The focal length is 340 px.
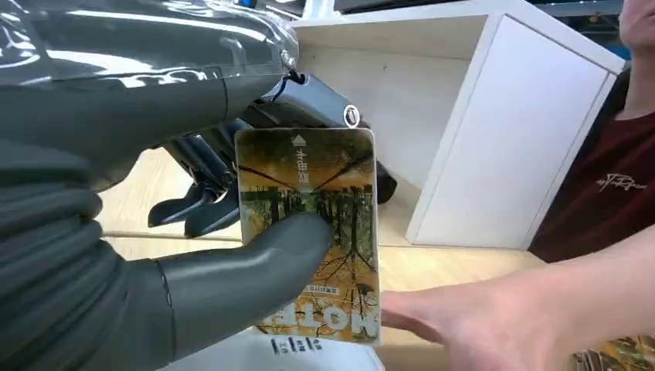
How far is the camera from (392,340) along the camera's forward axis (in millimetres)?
214

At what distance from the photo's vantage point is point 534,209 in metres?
0.418

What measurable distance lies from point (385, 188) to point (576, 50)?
0.826 feet

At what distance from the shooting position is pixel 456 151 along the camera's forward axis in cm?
32.8

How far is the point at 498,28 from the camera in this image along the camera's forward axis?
293 millimetres

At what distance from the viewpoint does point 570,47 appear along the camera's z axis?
33.2 cm

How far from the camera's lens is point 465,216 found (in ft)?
1.216

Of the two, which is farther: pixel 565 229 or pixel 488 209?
pixel 565 229

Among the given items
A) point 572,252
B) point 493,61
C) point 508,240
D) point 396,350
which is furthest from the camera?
point 572,252

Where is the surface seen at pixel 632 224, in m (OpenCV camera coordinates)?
(0.455, 0.055, 0.494)

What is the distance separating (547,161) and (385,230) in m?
0.212

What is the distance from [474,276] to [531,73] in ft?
0.684

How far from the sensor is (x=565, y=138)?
39.0 centimetres

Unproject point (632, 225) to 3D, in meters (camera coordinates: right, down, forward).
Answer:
(0.455, 0.057, 0.494)

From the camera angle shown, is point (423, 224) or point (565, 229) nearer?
point (423, 224)

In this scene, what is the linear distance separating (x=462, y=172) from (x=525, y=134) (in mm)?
89

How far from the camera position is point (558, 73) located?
343 mm

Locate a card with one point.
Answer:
(352,226)
